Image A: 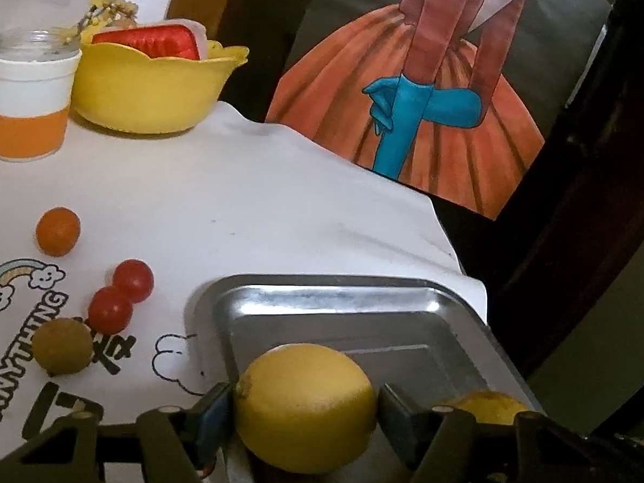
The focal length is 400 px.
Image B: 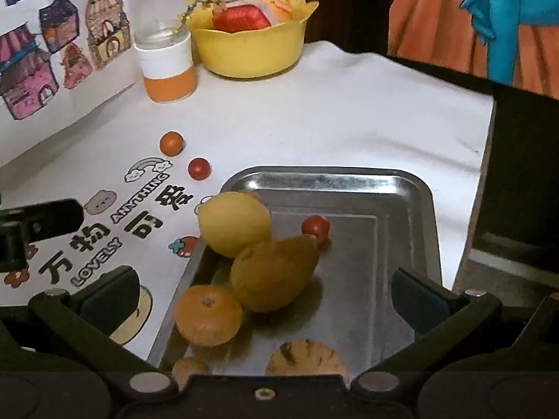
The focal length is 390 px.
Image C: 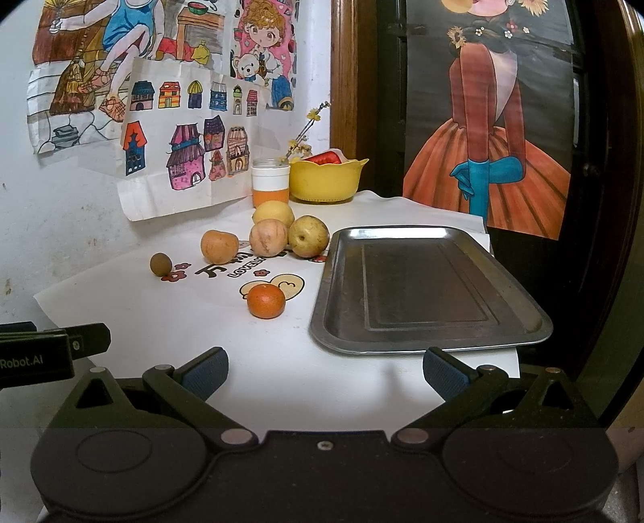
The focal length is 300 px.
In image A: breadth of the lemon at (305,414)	5.1 cm
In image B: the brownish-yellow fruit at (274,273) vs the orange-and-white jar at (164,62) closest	the brownish-yellow fruit
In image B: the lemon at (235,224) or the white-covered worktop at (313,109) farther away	the white-covered worktop
